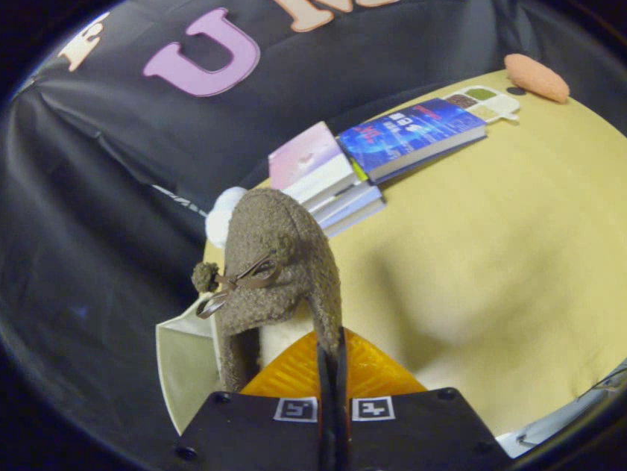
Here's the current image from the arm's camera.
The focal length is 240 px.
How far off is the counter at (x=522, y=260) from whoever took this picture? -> 9.7 inches.
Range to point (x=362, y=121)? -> 29.1 inches.
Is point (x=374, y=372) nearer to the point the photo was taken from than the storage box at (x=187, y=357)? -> Yes.
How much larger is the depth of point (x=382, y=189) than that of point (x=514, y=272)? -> 8.4 inches.
